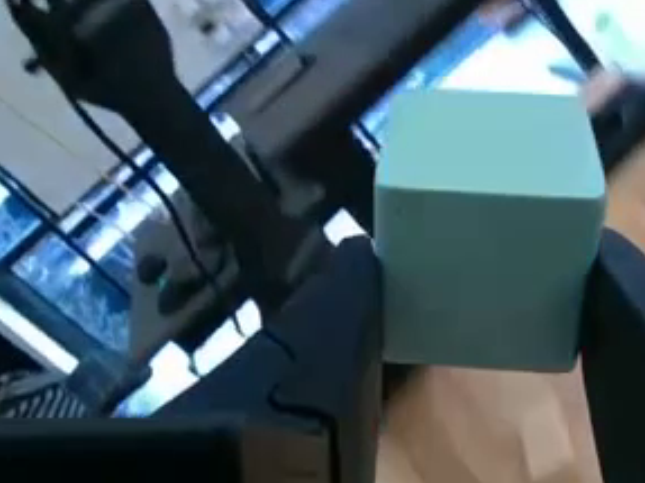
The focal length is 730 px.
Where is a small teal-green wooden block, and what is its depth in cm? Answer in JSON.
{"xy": [491, 230], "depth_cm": 9.3}
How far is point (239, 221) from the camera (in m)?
0.58
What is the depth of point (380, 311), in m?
0.10
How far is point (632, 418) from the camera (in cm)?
8.0
